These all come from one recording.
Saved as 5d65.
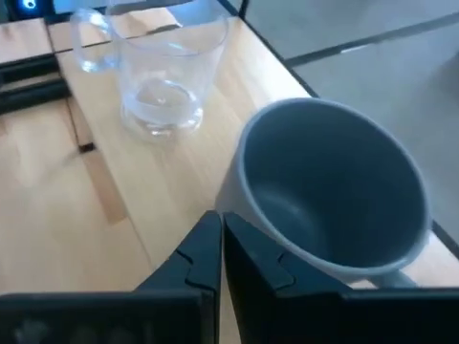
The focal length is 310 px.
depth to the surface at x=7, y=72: 0.388 m.
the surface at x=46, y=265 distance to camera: 0.298 m.
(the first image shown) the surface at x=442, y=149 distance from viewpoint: 1.506 m.
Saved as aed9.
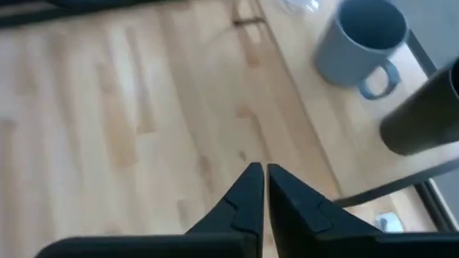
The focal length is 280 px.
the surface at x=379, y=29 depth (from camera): 0.327 m.
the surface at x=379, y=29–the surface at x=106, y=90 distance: 0.442 m.
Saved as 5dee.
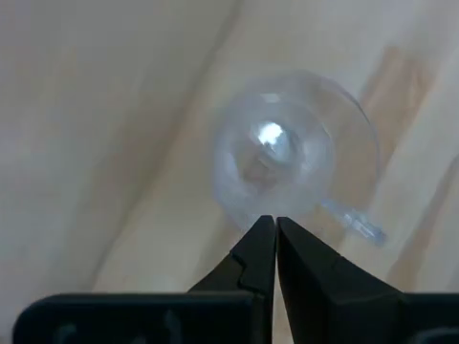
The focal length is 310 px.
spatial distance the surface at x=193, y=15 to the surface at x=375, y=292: 0.189 m.
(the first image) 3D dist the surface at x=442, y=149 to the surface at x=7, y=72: 1.682 m.
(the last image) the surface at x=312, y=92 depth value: 0.205 m.
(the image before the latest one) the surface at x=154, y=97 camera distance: 0.510 m.
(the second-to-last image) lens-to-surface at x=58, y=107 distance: 0.493 m.
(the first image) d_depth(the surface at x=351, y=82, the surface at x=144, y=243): 1.441 m.
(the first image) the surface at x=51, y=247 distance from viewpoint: 0.307 m.
